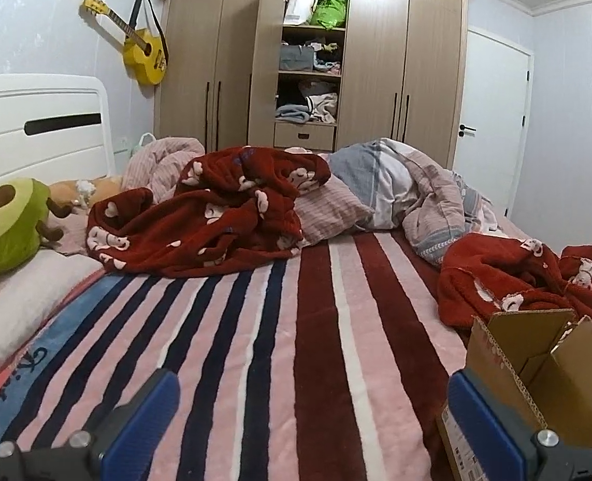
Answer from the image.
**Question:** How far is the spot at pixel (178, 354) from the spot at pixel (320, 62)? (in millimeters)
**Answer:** 2088 millimeters

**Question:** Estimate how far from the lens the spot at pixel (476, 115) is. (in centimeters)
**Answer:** 239.9 centimeters

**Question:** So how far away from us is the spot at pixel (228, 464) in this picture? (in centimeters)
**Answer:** 28.0 centimeters

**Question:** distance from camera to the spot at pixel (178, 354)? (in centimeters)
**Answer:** 44.9 centimeters

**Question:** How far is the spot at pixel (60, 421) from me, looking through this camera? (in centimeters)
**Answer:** 28.6 centimeters

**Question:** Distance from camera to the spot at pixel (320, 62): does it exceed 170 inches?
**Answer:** no

